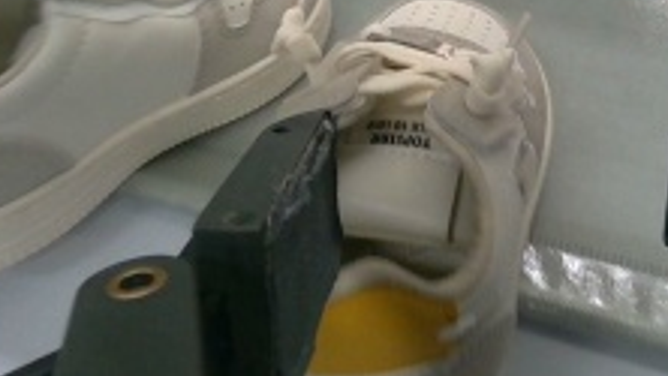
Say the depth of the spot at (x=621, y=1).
About 24.5 cm
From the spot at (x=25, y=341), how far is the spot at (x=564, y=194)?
About 16.7 cm
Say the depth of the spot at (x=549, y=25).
About 24.5 cm
